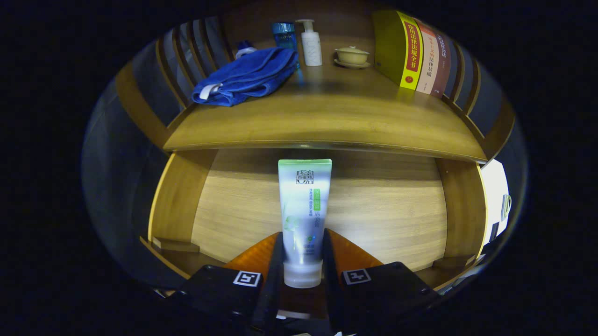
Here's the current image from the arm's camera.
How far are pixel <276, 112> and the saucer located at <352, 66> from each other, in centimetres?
Approx. 28.3 cm.
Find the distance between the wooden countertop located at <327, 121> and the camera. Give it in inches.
Approx. 6.5 in.
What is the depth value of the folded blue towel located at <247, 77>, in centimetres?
Approx. 17.6 cm.
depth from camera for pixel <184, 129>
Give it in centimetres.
Approx. 20.3 cm.
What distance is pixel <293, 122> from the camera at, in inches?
Approx. 6.6 in.
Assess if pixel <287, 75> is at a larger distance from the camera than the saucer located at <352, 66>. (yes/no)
No.
